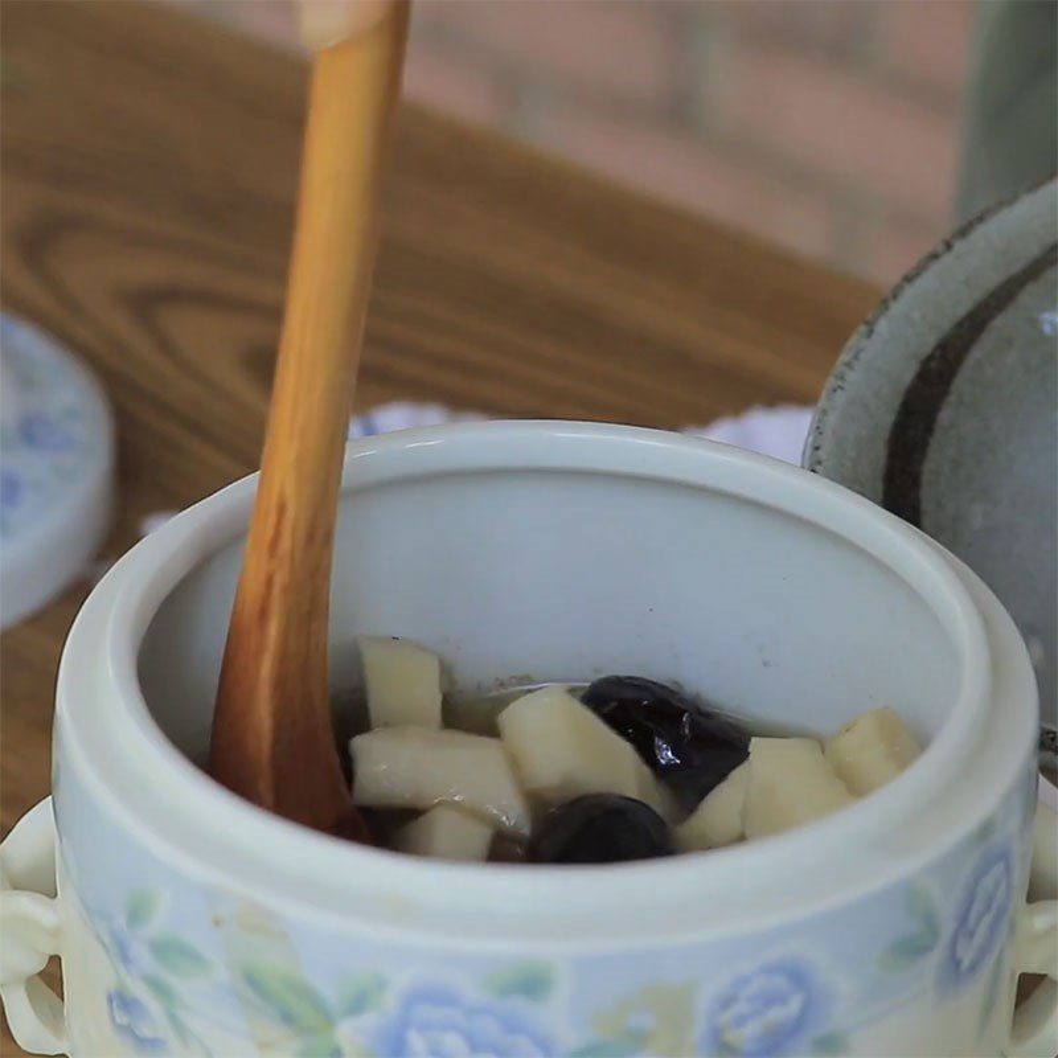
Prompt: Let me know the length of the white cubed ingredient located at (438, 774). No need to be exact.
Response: Approximately 3 centimetres

